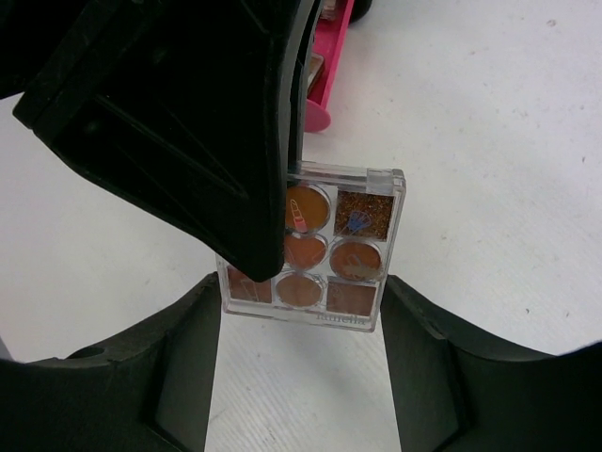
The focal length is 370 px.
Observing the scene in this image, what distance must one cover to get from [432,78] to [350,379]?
0.26 metres

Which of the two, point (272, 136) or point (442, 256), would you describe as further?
point (442, 256)

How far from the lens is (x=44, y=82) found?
8.2cm

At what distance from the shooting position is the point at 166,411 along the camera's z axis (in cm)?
8.2

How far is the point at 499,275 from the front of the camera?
0.910 feet

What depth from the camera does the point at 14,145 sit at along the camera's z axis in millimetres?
332

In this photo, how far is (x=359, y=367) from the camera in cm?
26.3

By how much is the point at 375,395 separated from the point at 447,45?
309 millimetres

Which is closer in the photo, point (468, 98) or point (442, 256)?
point (442, 256)

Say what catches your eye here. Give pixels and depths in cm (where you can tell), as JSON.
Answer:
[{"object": "pulled-out pink drawer", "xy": [331, 56], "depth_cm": 32.0}, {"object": "square clear palette", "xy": [350, 252]}]

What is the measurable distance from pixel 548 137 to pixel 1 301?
0.47m

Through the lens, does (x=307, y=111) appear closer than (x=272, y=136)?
No

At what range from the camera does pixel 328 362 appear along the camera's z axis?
0.27 metres

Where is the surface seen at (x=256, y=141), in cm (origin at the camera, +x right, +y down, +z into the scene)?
(-1.3, -2.3, 9.6)

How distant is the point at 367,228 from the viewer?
131 mm

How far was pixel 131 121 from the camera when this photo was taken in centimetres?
9.1

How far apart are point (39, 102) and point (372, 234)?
10.3 centimetres

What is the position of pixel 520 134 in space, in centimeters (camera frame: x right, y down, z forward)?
(18.2, -8.0, 31.1)
